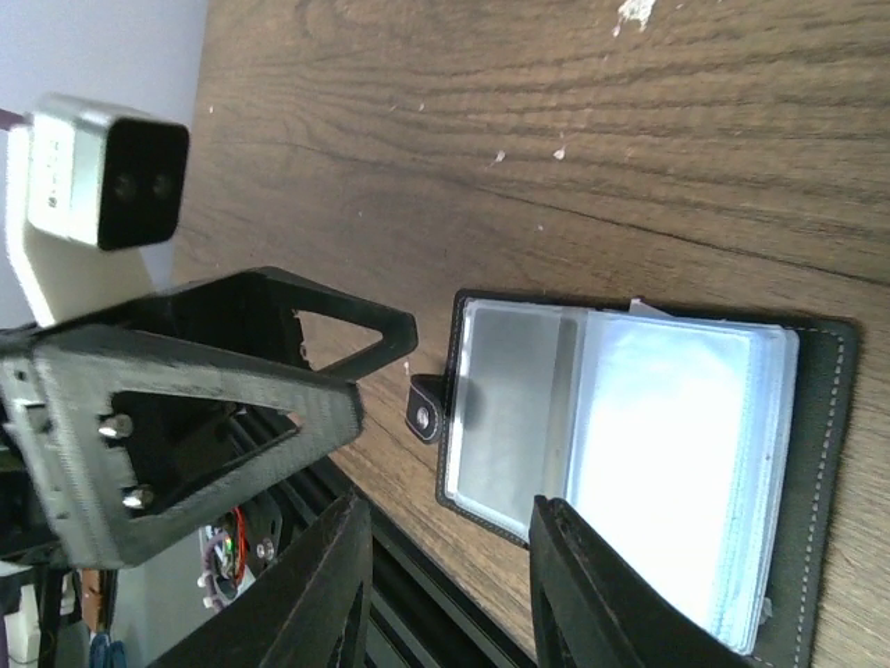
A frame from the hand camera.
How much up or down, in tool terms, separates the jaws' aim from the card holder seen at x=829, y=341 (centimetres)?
Up 0.6 cm.
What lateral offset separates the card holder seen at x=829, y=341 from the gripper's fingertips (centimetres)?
Right 10.6 cm.
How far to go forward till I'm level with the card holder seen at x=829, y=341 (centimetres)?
6.4 cm.
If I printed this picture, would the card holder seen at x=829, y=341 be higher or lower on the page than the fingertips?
Higher.
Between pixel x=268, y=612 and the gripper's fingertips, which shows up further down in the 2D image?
Pixel x=268, y=612.
